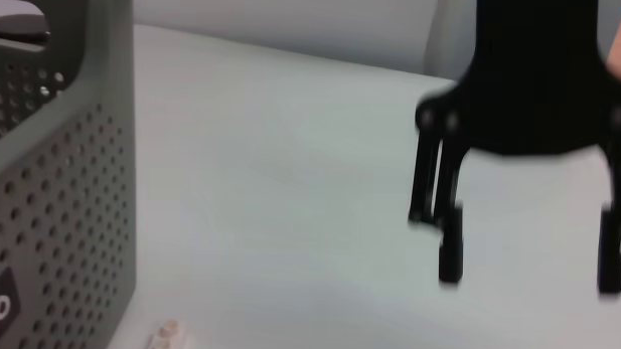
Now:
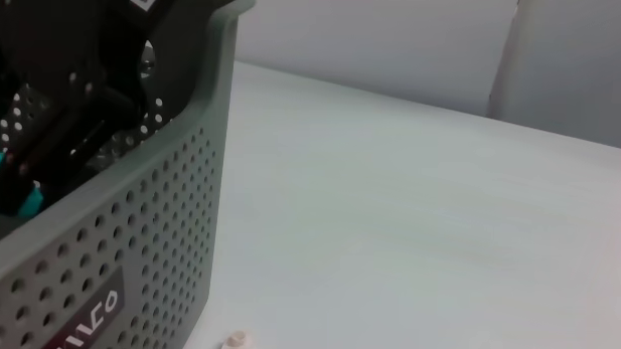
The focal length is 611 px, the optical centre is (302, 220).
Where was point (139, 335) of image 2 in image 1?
[46, 339]
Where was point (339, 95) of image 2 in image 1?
[271, 59]
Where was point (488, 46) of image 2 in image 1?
[420, 0]
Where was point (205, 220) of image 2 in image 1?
[120, 205]
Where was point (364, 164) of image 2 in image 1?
[300, 131]
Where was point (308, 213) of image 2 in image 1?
[242, 187]
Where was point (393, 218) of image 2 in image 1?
[331, 185]
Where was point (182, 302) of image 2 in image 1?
[100, 296]
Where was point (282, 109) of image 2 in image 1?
[211, 77]
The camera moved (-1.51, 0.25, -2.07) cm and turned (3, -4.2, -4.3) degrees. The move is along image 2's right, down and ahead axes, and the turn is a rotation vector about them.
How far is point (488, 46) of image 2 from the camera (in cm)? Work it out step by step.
Match in image 1: (420, 0)
Lens distortion: small
Without the rotation = (420, 0) rotated by (-3, 4.2, 4.3) degrees = (480, 43)
Shift in x = 480 - 488 = -8 px, too small to triangulate
Estimated depth ~ 76.5 cm
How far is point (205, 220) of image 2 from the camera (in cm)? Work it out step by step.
Match in image 1: (120, 205)
Lens distortion: small
Without the rotation = (120, 205) rotated by (-3, 4.2, 4.3) degrees = (168, 225)
Shift in x = 168 - 205 = -37 px
Pixels from centre = 168 - 302 = -134 px
Depth = (focal length * move right - pixels from centre * move ahead) / shift = (611 * (-1.51) - (-134) * (-2.07)) / (-37) = (-922.61 - 277.38) / (-37) = -1199.99 / (-37) = 32.4 cm
